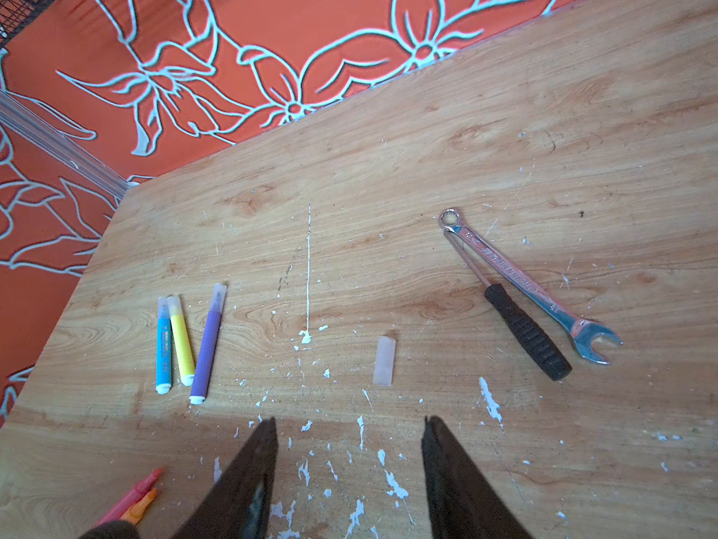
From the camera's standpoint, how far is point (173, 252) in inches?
19.28

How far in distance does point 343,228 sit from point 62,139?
0.689 metres

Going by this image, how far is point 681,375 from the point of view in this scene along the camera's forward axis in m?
0.190

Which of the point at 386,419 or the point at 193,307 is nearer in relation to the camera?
the point at 386,419

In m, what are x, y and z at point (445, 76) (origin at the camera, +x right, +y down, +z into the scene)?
(0.115, -0.242, 0.400)

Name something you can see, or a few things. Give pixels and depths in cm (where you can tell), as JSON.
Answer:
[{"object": "loose clear pen cap", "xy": [384, 360]}, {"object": "blue pen", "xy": [164, 345], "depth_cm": 38.1}, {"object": "wrench", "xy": [531, 284], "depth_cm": 24.2}]

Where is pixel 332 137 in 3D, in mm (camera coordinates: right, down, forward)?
(-41, -185, 446)

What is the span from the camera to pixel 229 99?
52.5 cm

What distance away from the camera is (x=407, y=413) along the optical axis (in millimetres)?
242

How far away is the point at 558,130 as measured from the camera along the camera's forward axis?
0.296 meters

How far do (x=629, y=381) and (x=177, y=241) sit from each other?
1.891ft

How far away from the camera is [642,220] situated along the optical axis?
234 mm

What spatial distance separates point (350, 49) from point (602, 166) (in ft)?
1.209

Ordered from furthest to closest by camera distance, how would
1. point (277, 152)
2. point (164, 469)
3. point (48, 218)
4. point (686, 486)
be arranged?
point (48, 218)
point (277, 152)
point (164, 469)
point (686, 486)

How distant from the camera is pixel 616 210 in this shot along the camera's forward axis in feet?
0.800

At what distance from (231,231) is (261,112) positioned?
23.7 cm

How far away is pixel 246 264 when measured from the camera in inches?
15.74

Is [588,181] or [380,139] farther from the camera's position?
[380,139]
